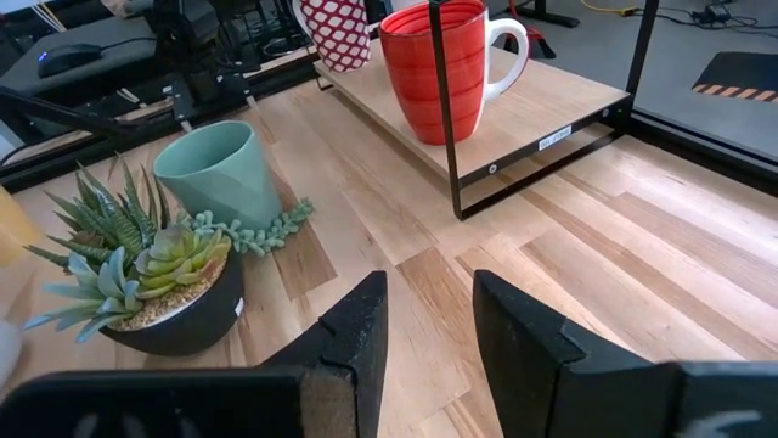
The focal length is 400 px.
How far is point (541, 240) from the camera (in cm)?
31.6
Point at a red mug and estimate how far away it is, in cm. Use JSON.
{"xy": [471, 32], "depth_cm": 28.9}
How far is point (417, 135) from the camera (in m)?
0.369
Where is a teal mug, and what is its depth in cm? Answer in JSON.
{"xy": [212, 169], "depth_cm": 30.9}
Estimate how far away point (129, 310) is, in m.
0.245
